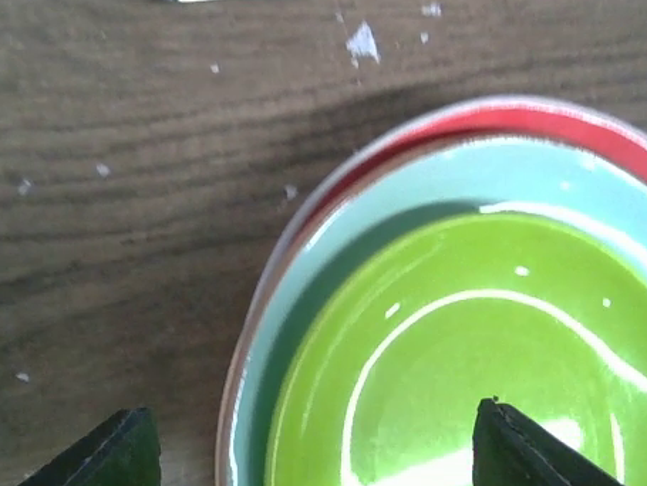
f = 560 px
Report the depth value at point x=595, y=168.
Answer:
~0.193 m
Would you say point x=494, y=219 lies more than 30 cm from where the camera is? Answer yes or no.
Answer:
No
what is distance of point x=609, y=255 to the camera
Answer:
~0.182 m
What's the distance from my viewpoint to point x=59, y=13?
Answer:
~0.202 m
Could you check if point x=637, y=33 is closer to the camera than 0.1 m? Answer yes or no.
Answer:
No
